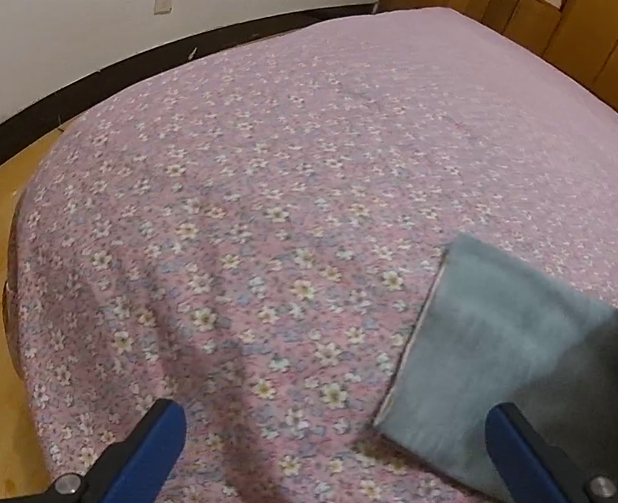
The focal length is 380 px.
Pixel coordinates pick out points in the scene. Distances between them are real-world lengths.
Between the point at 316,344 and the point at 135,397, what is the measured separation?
10.5 centimetres

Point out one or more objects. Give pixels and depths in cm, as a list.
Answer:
- bed (287, 196): 25.1 cm

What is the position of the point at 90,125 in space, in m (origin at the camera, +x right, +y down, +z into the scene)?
(-0.183, -0.110, 0.272)

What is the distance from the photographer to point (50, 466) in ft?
0.555

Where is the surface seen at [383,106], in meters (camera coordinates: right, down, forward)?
(0.074, -0.151, 0.371)

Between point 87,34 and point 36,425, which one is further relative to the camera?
point 87,34

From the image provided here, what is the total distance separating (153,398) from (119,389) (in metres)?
0.023

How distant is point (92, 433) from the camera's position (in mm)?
184

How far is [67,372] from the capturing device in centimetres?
19.6

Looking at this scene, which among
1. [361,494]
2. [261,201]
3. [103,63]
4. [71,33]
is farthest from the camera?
[103,63]

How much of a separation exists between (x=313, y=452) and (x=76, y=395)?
14.9cm

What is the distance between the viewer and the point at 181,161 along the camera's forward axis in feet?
0.838

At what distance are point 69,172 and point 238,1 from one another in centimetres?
172.2

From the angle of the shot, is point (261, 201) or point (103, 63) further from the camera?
point (103, 63)

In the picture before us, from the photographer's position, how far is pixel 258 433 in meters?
0.168

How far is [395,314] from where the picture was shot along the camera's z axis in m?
0.215

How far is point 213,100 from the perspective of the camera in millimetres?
318

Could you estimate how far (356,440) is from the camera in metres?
0.172
